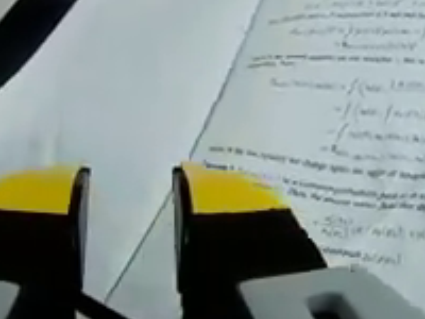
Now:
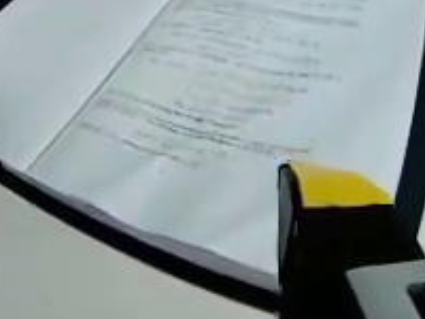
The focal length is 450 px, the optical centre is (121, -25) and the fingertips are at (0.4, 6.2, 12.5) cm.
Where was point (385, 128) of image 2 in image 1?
out of view
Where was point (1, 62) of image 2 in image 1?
[57, 105]
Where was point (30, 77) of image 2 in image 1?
[99, 124]
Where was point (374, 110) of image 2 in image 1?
out of view
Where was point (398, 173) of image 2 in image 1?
out of view
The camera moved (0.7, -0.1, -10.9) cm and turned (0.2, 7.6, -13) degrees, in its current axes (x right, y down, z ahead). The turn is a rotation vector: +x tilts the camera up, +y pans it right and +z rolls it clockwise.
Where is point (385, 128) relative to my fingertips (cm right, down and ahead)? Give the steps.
Same point in image 1: out of view, so can't triangulate
Depth by eye ≈ 18.0 cm
Right of the camera ≈ 12.7 cm
Down from the camera ≈ 7.3 cm
Offset = (right, down, depth) - fingertips = (12.7, 7.3, 18.0) - (0.4, 6.2, 12.5) = (12.3, 1.1, 5.5) cm
If I closed now, would that point be between the fingertips? no
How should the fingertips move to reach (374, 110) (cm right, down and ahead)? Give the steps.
Same point in image 1: out of view, so can't triangulate
Depth by eye ≈ 19.2 cm
Right of the camera ≈ 12.6 cm
Down from the camera ≈ 6.7 cm
Offset = (right, down, depth) - fingertips = (12.6, 6.7, 19.2) - (0.4, 6.2, 12.5) = (12.2, 0.5, 6.7) cm
If I closed now, would that point be between the fingertips? no
